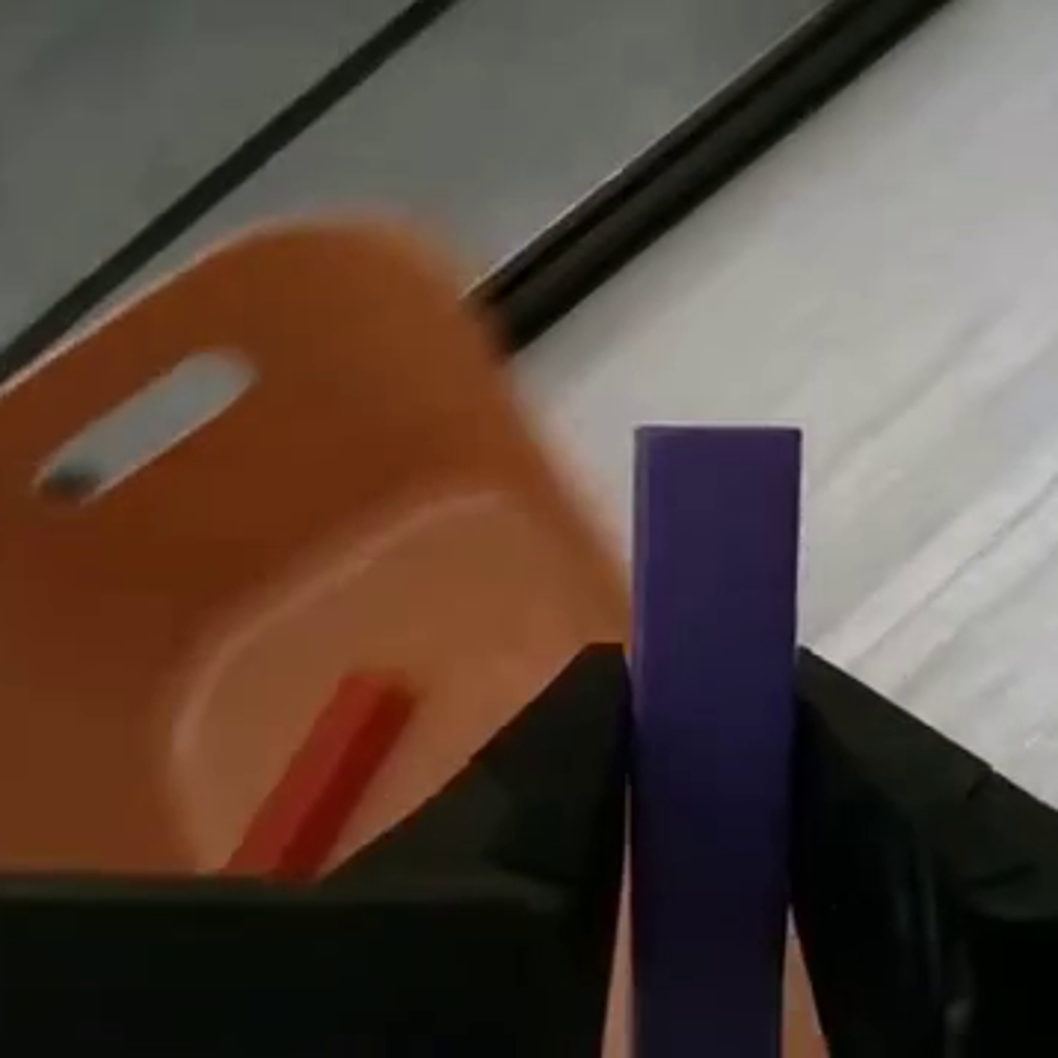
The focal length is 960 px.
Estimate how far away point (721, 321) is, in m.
0.325
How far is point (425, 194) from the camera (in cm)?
153.6
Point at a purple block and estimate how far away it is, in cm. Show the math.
Location: (715, 475)
Opposite edges: (636, 741), (790, 744)
Apparent size = sqrt((790 - 636)^2 + (744 - 741)^2) = 154 px
True size ≈ 1.4 cm
Depth = focal length * true size / apparent size = 960 * 1.4 / 154 = 8.7 cm
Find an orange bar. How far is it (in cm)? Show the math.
Location: (294, 831)
Opposite edges: (291, 764), (355, 801)
Apparent size = sqrt((355 - 291)^2 + (801 - 764)^2) = 74 px
True size ≈ 2.3 cm
Depth = focal length * true size / apparent size = 960 * 2.3 / 74 = 29.8 cm
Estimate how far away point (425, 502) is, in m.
0.321
